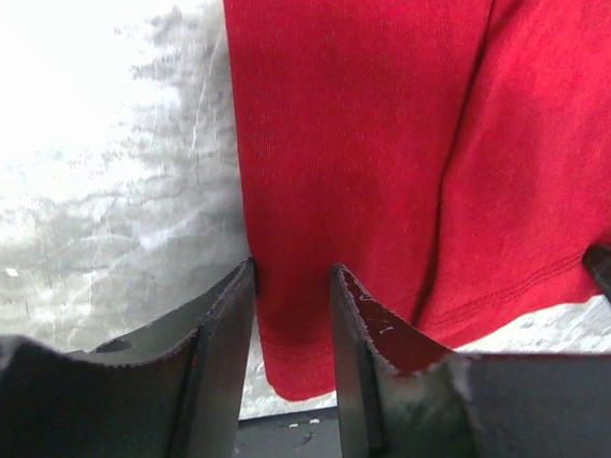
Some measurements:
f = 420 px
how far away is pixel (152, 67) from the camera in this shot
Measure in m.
0.111
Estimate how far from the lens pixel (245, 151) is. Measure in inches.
5.0
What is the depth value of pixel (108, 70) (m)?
0.108
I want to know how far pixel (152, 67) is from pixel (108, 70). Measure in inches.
0.4
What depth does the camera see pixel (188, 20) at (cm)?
10.9
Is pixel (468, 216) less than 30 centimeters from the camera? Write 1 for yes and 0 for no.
1
